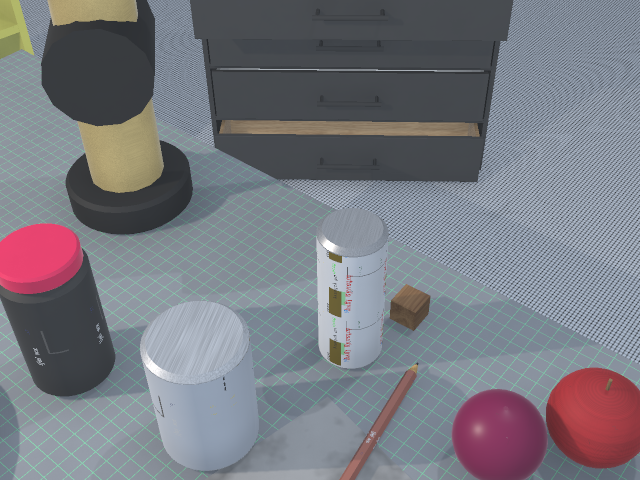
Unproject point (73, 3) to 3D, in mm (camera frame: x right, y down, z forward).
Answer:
(-199, -191, 652)

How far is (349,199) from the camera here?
6.261ft

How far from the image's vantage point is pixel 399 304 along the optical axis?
26.90 inches

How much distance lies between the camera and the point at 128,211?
2.515ft

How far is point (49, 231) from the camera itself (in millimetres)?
593

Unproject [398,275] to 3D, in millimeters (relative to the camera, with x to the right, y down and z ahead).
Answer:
(72, 33, 743)

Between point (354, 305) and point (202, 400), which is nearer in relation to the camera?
point (202, 400)

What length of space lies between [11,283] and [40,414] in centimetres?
13.0

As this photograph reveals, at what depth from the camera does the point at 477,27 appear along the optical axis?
5.163 ft

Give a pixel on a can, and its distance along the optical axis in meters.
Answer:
(351, 286), 0.593 meters

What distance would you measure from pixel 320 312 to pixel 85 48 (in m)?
0.29

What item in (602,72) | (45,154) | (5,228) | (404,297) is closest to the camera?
(404,297)

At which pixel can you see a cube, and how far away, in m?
[409,307], 0.680 m

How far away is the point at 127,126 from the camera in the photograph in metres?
0.74

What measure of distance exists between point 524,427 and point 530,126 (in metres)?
1.69

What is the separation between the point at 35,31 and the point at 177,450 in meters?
2.27

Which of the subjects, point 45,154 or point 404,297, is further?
point 45,154

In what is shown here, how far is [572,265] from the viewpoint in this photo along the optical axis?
1.73m

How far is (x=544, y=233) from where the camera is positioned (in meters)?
1.81
